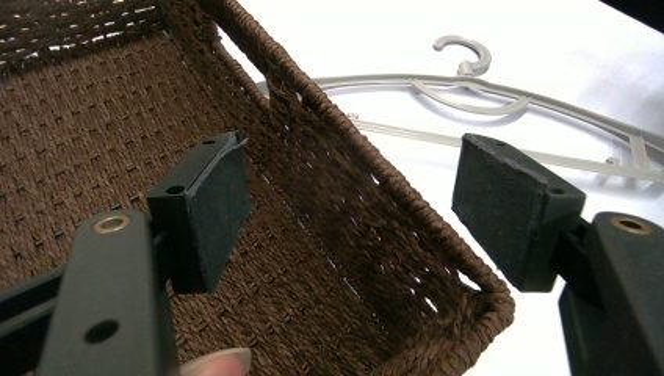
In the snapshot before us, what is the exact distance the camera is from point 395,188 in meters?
0.13

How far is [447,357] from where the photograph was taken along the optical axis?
0.318 ft

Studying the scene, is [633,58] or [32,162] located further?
[633,58]

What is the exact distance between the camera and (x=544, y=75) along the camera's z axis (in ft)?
1.23

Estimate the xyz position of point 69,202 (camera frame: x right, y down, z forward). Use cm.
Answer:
(-17.8, 1.1, 23.0)

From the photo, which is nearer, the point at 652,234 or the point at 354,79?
the point at 652,234

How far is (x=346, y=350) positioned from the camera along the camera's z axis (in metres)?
0.20

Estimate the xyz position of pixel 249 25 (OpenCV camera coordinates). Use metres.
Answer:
(-0.042, -0.085, 0.177)

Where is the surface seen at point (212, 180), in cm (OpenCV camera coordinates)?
(-3.0, -0.2, 8.5)

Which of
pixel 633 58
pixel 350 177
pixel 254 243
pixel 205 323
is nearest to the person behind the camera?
pixel 350 177

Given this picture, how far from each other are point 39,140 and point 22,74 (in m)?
0.08

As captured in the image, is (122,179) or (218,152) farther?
(122,179)

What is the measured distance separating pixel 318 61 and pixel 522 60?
0.24 metres

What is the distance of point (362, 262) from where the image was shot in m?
0.19

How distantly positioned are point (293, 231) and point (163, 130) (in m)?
0.14

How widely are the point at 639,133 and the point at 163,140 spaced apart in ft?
1.44

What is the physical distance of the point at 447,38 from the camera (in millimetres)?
390

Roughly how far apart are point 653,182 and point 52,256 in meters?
0.47

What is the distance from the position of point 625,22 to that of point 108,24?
62.7 centimetres

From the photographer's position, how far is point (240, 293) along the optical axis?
211 mm

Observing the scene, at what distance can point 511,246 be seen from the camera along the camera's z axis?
0.09 metres

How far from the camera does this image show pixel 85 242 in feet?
0.22

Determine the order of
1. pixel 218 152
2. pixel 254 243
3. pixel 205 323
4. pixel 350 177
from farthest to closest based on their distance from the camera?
pixel 254 243 → pixel 205 323 → pixel 350 177 → pixel 218 152
